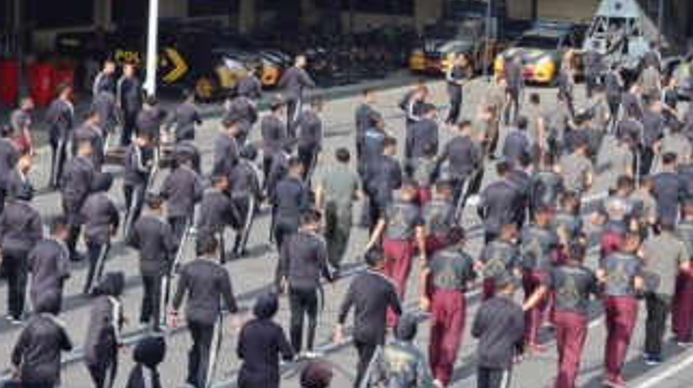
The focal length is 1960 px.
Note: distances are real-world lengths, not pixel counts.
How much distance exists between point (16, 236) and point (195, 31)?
20.4m

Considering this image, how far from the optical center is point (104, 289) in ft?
50.0

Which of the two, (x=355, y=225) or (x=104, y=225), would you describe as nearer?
(x=104, y=225)

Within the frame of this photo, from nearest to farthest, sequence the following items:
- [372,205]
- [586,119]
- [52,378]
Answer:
[52,378]
[372,205]
[586,119]

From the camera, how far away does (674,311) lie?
20193mm

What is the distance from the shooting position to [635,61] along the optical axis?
43.3 meters

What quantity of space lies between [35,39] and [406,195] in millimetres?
22974

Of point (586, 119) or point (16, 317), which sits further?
point (586, 119)

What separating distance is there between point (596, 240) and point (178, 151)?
6508mm

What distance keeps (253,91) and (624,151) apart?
6898mm

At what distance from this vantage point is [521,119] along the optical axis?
1013 inches

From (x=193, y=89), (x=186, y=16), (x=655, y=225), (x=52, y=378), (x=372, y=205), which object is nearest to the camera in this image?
(x=52, y=378)

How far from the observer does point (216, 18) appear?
46993 millimetres

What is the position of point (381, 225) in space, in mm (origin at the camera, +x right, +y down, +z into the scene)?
(343, 310, 19422)

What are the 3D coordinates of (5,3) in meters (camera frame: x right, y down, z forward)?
(-6.90, -3.87, 39.74)

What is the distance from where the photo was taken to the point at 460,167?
24.7 metres

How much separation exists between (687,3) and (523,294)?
30.3m

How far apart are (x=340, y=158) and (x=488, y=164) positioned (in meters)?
10.8

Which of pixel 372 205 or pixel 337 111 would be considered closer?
pixel 372 205

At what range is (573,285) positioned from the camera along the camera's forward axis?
55.0 feet

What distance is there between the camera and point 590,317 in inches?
842

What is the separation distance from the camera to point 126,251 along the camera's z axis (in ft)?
78.1

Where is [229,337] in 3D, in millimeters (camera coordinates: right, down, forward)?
(-1166, 1437, 19691)
